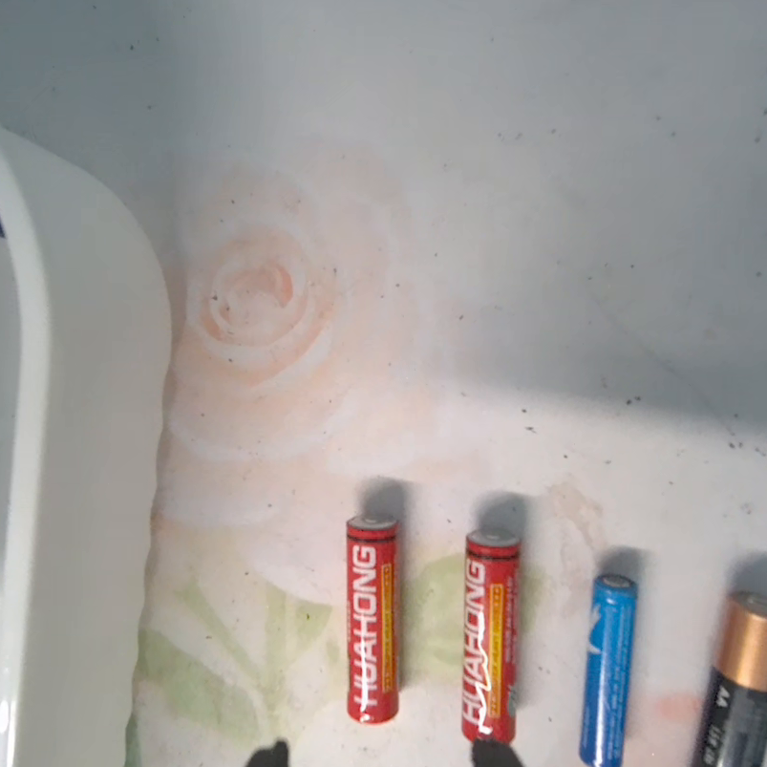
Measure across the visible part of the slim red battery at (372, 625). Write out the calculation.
True size: about 4.9 cm
Opposite edges: (371, 517), (373, 723)
Size in the image = sqrt((373 - 371)^2 + (723 - 517)^2) = 206 px
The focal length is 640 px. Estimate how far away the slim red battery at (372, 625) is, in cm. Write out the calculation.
Depth = focal length * true size / size in the image = 640 * 4.9 / 206 = 15.2 cm
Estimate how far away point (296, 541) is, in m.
0.174
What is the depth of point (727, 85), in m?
0.141
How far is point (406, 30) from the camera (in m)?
0.154
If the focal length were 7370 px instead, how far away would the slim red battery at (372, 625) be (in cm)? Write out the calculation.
Depth = focal length * true size / size in the image = 7370 * 4.9 / 206 = 175.3 cm
